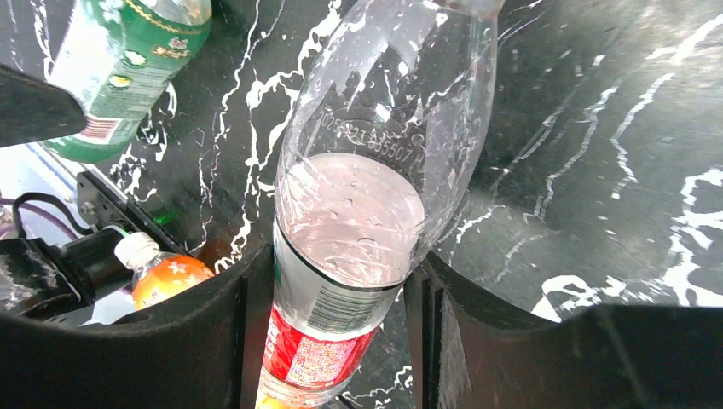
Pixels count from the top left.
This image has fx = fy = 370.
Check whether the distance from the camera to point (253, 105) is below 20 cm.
no
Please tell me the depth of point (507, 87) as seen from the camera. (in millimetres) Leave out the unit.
168
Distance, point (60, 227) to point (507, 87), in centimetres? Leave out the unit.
51.2
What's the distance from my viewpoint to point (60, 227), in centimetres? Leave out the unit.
43.7
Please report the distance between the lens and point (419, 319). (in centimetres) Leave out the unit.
10.5
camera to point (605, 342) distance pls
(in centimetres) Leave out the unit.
3.3
